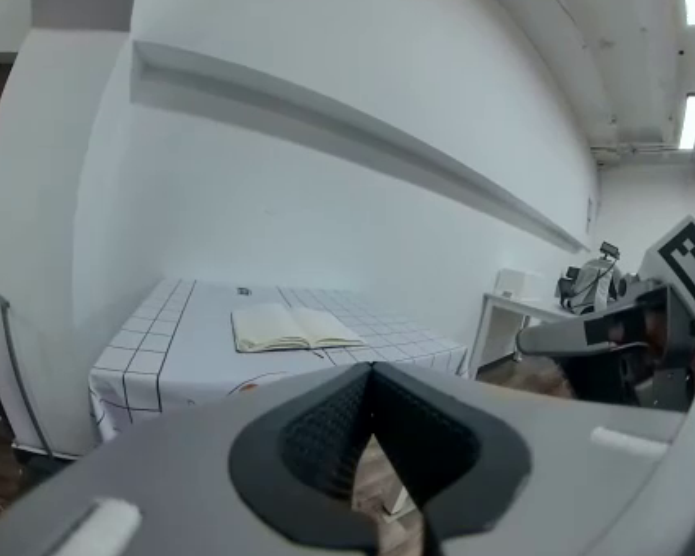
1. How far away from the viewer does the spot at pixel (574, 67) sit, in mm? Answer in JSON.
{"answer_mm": 1331}
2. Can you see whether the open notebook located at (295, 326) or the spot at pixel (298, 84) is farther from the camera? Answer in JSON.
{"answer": "spot at pixel (298, 84)"}
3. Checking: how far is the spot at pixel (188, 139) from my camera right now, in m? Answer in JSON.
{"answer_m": 0.697}
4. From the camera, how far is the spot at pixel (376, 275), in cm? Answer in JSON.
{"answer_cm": 118.8}
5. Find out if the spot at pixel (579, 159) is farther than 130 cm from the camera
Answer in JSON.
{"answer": true}
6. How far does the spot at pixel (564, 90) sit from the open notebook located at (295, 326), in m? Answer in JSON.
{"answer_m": 3.616}
